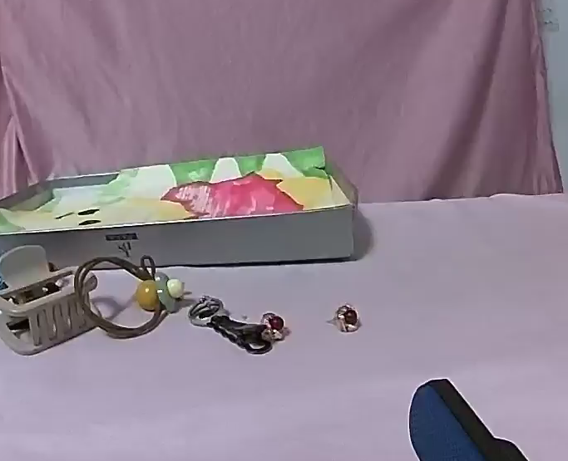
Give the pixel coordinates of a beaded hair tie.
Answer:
[136,296]

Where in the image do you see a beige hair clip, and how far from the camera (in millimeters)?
[46,312], 246 millimeters

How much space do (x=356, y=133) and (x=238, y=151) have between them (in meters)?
0.284

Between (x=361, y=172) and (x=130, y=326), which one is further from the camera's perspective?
(x=361, y=172)

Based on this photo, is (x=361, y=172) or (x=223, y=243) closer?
(x=223, y=243)

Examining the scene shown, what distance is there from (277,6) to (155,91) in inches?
14.04

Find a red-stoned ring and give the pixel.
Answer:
(344,316)

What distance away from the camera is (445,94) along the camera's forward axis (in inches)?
45.68

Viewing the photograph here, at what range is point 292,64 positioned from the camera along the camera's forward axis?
116.0 cm

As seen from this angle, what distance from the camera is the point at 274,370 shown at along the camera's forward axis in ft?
0.754

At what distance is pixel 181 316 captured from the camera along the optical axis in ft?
0.937

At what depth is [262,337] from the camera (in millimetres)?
257

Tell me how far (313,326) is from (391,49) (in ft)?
3.412

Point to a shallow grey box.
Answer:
[187, 218]

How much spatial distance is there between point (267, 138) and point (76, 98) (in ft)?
1.518

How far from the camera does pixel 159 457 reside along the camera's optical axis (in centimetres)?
17.1

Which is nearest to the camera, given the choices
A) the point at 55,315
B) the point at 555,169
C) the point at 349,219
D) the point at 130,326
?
the point at 55,315

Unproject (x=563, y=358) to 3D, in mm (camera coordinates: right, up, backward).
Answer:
(138, -59, -215)

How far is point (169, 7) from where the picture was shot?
1.113m

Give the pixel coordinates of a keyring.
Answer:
(234, 326)

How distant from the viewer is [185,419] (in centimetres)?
19.4

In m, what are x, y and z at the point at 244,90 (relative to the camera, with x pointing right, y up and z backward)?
(-0.087, 0.328, -1.164)
